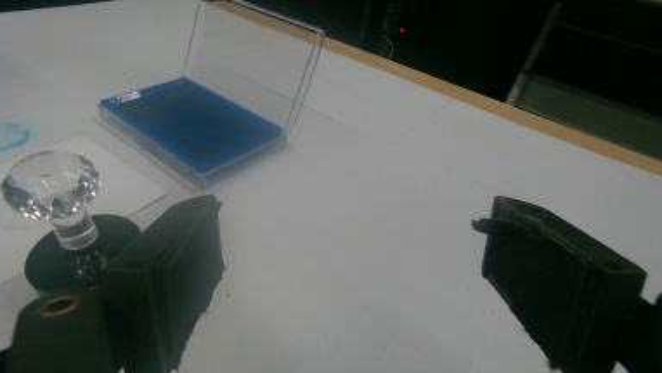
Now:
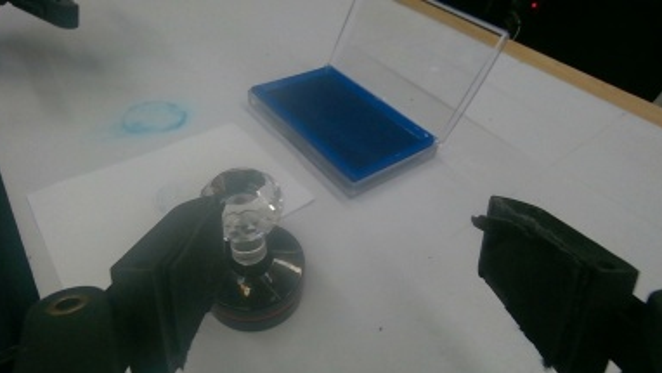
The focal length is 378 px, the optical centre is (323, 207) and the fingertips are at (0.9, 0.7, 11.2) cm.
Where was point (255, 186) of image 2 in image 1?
[62, 167]
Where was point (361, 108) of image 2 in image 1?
[212, 110]
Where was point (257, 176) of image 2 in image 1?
[66, 158]
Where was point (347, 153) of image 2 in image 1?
[196, 149]
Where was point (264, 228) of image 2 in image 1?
[85, 209]
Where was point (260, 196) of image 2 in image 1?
[70, 173]
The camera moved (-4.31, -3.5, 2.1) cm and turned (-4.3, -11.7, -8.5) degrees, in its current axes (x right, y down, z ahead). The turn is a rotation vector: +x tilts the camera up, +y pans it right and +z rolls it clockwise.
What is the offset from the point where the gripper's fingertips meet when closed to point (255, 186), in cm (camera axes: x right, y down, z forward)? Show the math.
Match in image 1: (62, 167)
Lens distortion: small
Without the rotation = (62, 167) rotated by (4.3, 11.7, 8.5) degrees = (170, 114)
Parallax in x = 170 - 255 = -85 px
Pixels from centre = 170 - 323 = -153 px
Depth = (focal length * move right - pixels from centre * move ahead) / parallax = (378 * (-4.31) - (-153) * 2.1) / (-85) = (-1629.18 - (-321.3)) / (-85) = -1307.88 / (-85) = 15.4 cm
Right of the camera = (x - centre x) * depth / focal length = (255 - 323) * 15.4 / 378 = -2.8 cm
Down from the camera = (y - centre y) * depth / focal length = (186 - 207) * 15.4 / 378 = -0.9 cm
Offset = (right, down, depth) - fingertips = (-2.8, -0.9, 15.4) - (0.9, 0.7, 11.2) = (-3.7, -1.6, 4.2) cm
Would the fingertips close on that exact spot? no
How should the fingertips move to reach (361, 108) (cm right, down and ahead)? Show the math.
Match in image 1: (212, 110)
Lens distortion: small
Without the rotation = (212, 110) rotated by (4.3, 11.7, 8.5) degrees = (308, 73)
Parallax in x = 308 - 361 = -53 px
Pixels from centre = 308 - 323 = -15 px
Depth = (focal length * move right - pixels from centre * move ahead) / parallax = (378 * (-4.31) - (-15) * 2.1) / (-53) = (-1629.18 - (-31.5)) / (-53) = -1597.68 / (-53) = 30.1 cm
Right of the camera = (x - centre x) * depth / focal length = (361 - 323) * 30.1 / 378 = 3.0 cm
Down from the camera = (y - centre y) * depth / focal length = (108 - 207) * 30.1 / 378 = -7.9 cm
Offset = (right, down, depth) - fingertips = (3.0, -7.9, 30.1) - (0.9, 0.7, 11.2) = (2.1, -8.6, 18.9) cm
Would the fingertips close on that exact spot? no
